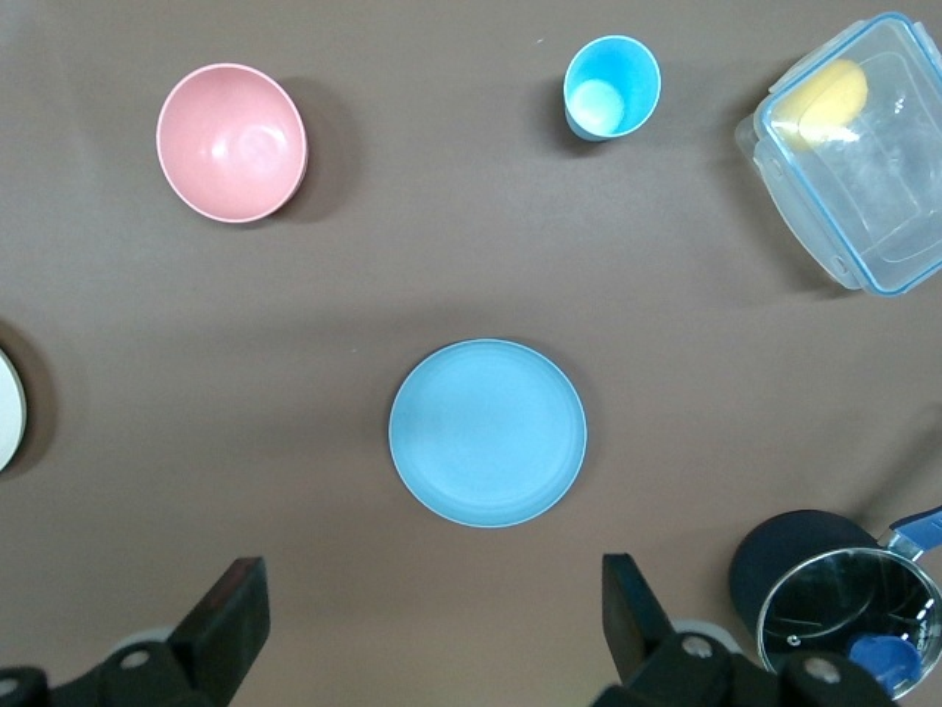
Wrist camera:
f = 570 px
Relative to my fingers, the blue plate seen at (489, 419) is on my right.
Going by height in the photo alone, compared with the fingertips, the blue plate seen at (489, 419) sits higher.
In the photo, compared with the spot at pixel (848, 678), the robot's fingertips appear higher.
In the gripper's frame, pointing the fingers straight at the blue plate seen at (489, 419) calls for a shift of 3 cm to the right and 6 cm down.
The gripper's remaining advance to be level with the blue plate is 43 cm.
